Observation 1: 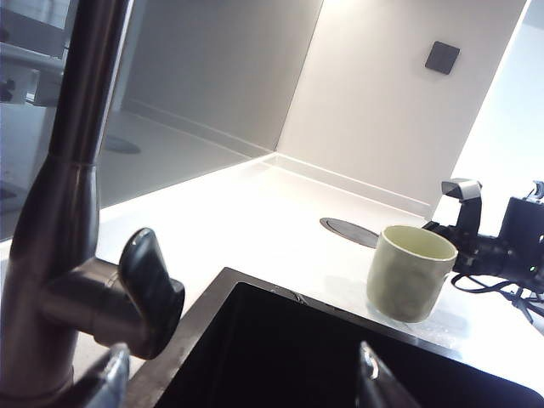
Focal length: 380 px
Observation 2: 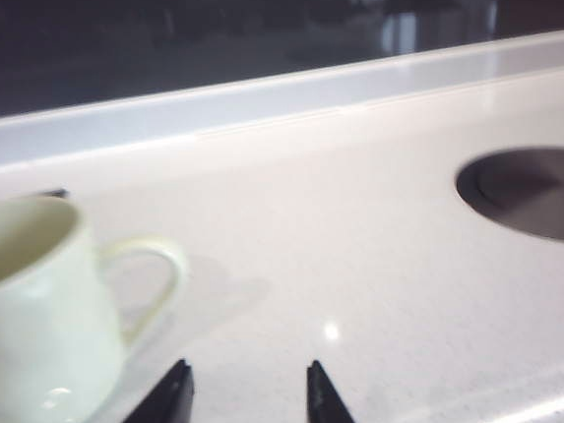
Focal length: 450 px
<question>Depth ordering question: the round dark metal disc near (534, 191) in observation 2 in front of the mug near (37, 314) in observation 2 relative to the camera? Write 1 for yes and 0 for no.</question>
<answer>0</answer>
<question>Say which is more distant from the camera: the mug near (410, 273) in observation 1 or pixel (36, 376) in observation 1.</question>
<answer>mug near (410, 273) in observation 1</answer>
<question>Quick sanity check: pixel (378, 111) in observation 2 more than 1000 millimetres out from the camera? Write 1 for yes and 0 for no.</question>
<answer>0</answer>
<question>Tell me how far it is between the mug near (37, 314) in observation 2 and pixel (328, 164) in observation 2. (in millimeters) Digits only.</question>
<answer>322</answer>
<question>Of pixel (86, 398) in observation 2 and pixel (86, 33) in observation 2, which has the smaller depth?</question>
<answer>pixel (86, 398) in observation 2</answer>
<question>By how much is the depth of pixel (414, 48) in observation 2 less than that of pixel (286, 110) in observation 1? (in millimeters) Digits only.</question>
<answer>648</answer>
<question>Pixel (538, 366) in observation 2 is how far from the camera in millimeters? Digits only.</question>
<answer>219</answer>
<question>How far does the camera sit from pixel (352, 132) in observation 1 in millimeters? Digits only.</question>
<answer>1300</answer>
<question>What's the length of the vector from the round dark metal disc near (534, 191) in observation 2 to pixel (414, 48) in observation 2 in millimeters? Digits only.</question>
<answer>323</answer>
